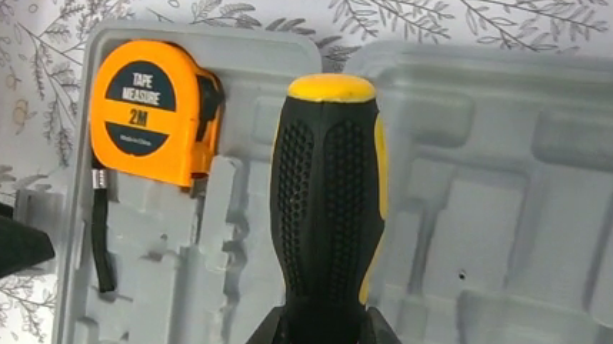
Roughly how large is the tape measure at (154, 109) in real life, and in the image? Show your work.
Actual span ≈ 5.6 cm
Edges: (139, 175), (171, 44)
Span in pixels = √((171 - 139)² + (175 - 44)²) = 135 px
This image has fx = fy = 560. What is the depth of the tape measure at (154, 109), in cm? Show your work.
Depth = focal length × actual span / span in pixels = 560 × 5.6 / 135 = 23.2 cm
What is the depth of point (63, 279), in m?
0.267
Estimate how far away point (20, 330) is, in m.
0.316
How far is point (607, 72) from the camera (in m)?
0.182
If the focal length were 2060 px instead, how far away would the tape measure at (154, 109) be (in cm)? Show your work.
Depth = focal length × actual span / span in pixels = 2060 × 5.6 / 135 = 85.5 cm
